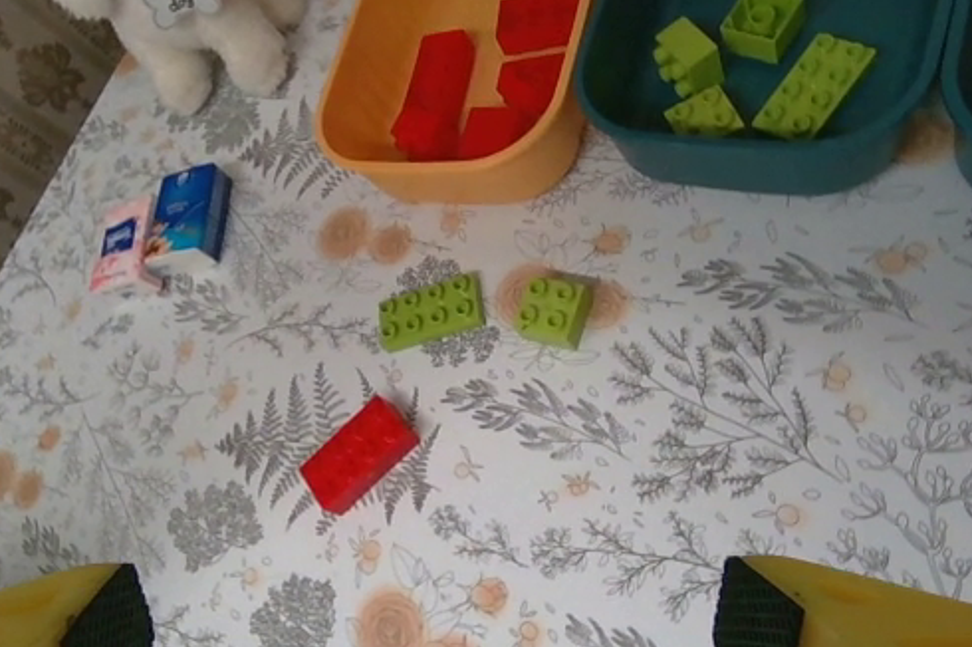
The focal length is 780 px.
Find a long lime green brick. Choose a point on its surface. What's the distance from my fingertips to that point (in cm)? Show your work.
Where the fingertips would meet: pixel (434, 596), depth ≈ 9.3 cm
Long lime green brick: pixel (830, 64), depth ≈ 40.1 cm
Forward = object depth - fingertip depth = 40.1 - 9.3 = 30.8 cm
Right of the fingertips ≈ 21.1 cm
Down from the fingertips ≈ -15.9 cm
Total distance = sqrt(forward^2 + right^2 + down^2) = sqrt(30.8^2 + 21.1^2 + (-15.9)^2) = 40.6 cm
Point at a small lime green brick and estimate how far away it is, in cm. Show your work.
Position in the image: (552, 316)
Edges: (522, 300), (586, 321)
Apparent size = sqrt((586 - 522)^2 + (321 - 300)^2) = 67 px
Physical size ≈ 3.6 cm
Depth = focal length * physical size / apparent size = 780 * 3.6 / 67 = 41.9 cm
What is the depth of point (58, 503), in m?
0.545
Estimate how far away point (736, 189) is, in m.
0.399
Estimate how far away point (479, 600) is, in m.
0.385
